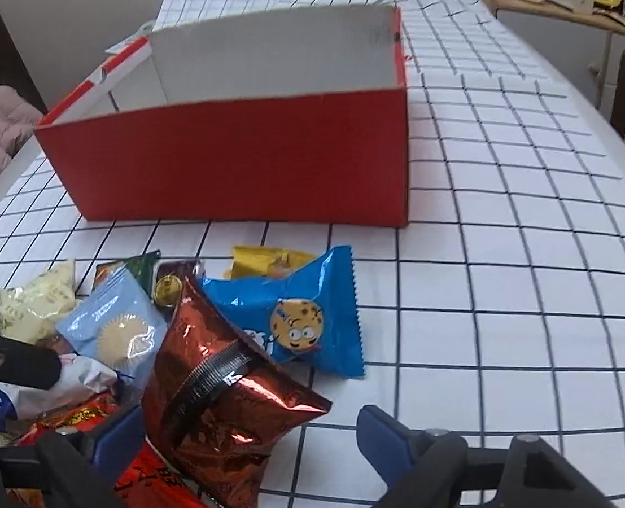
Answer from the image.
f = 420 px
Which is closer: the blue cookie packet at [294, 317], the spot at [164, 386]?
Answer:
the spot at [164, 386]
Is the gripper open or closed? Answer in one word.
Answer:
Open
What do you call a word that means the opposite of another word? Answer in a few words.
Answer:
An antonym
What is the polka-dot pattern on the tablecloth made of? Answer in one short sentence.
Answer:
The tablecloth has a grid of dark lines, not polka dots.
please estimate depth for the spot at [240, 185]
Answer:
28.7 cm
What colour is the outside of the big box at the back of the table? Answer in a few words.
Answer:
Red
